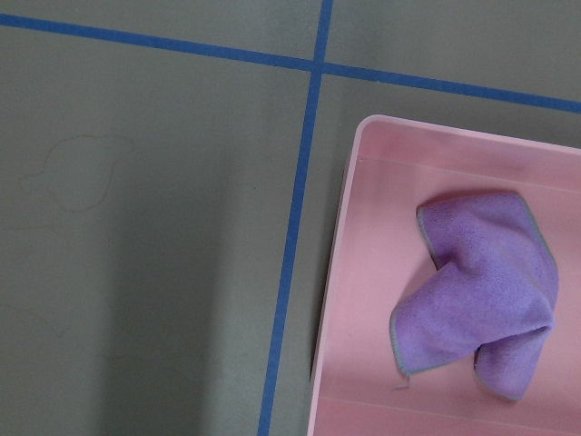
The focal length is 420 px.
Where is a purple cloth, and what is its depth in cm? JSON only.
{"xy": [488, 299], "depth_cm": 30.7}
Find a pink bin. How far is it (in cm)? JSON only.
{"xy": [406, 163], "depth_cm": 38.1}
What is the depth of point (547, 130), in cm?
38.7
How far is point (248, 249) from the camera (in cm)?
38.2
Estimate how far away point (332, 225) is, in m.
0.383
